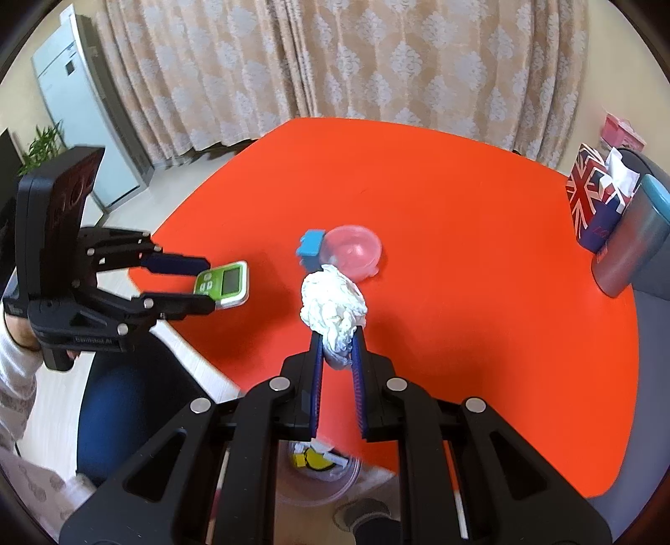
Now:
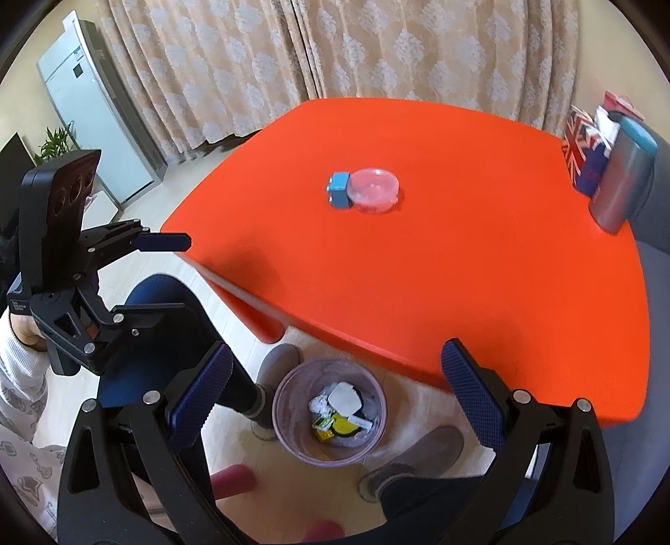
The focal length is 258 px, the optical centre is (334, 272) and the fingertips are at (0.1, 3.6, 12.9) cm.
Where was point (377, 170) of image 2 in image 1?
[356, 227]
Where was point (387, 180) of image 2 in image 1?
[367, 241]
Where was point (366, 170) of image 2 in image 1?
[344, 227]
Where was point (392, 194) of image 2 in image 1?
[372, 263]
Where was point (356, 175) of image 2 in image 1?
[333, 233]
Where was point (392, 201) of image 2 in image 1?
[371, 272]
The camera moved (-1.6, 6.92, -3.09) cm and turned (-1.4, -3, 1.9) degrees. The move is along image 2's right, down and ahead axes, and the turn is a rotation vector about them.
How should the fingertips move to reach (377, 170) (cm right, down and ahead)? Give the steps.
Match in image 1: (356, 227)
Lens distortion: too large to triangulate
Depth by eye ≈ 29.1 cm
Right of the camera ≈ 5.1 cm
Down from the camera ≈ -12.2 cm
From the fingertips = (right, down, depth) - fingertips = (5.1, -12.2, 29.1) - (0.1, 3.6, 12.9) = (5.0, -15.8, 16.2) cm
Between the fingers? no
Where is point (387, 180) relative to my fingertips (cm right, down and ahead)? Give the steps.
Match in image 1: (367, 241)
Lens distortion: too large to triangulate
Depth by eye ≈ 27.9 cm
Right of the camera ≈ 6.0 cm
Down from the camera ≈ -10.5 cm
From the fingertips = (right, down, depth) - fingertips = (6.0, -10.5, 27.9) - (0.1, 3.6, 12.9) = (5.9, -14.1, 15.0) cm
Between the fingers? no
